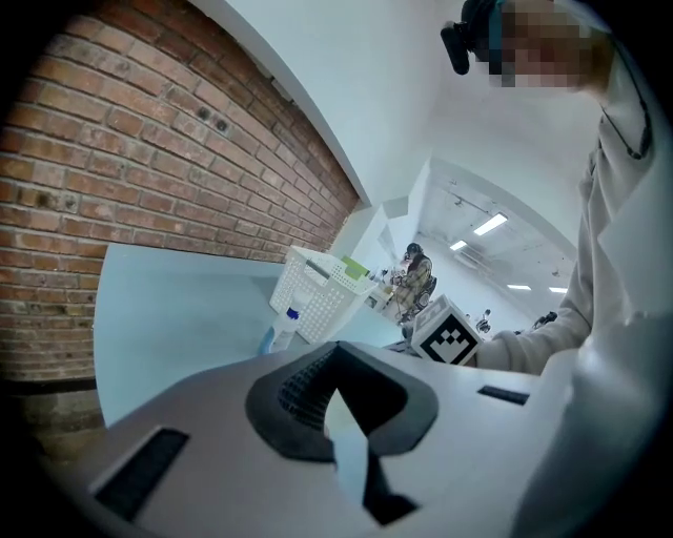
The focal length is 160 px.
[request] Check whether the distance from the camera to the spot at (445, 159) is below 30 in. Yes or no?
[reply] No
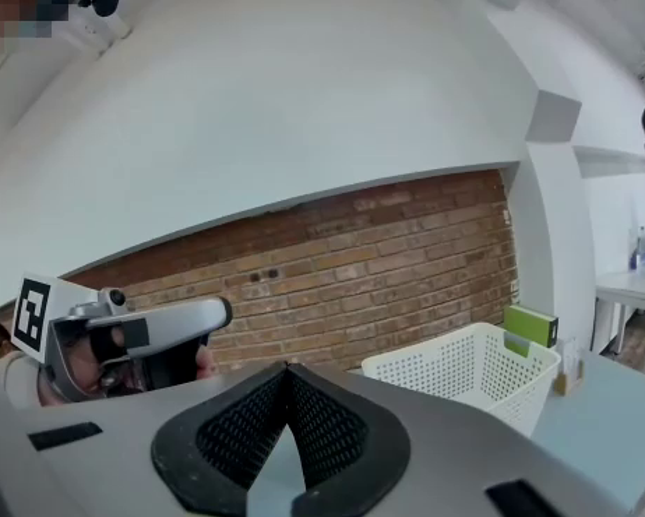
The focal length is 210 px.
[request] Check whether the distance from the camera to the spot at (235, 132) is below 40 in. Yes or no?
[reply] Yes
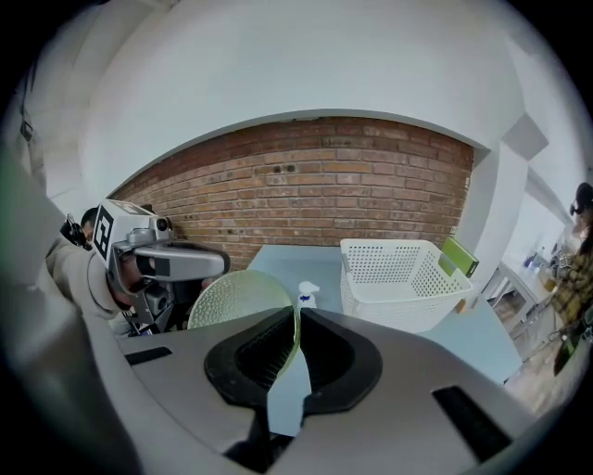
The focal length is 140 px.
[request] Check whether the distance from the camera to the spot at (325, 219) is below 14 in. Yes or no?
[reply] No
